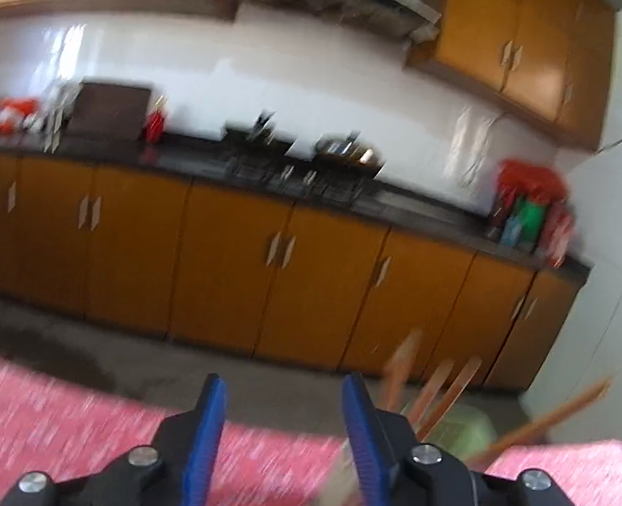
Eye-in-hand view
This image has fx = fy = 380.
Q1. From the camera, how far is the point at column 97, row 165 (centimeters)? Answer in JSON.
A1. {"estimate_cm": 122.8}

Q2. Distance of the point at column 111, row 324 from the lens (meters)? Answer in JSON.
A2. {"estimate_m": 1.443}

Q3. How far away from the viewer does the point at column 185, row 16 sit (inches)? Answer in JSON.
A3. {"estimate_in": 62.4}

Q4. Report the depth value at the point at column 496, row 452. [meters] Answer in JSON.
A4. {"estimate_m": 0.261}

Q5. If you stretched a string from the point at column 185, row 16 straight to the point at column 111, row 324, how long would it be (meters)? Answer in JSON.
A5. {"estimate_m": 1.535}

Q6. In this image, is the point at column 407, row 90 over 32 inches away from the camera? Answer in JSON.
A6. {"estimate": true}

